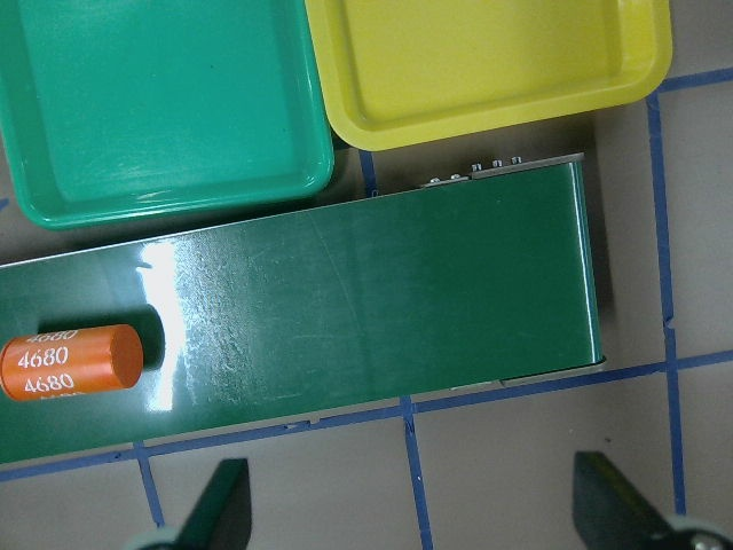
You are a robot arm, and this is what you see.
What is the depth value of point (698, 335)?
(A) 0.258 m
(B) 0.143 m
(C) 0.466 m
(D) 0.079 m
(C) 0.466 m

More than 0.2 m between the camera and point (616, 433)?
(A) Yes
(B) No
(A) Yes

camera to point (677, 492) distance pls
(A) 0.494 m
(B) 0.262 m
(A) 0.494 m

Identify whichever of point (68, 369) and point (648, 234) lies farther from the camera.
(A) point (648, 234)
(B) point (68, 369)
(A) point (648, 234)

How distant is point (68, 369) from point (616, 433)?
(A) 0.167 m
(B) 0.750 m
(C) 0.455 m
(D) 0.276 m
(C) 0.455 m

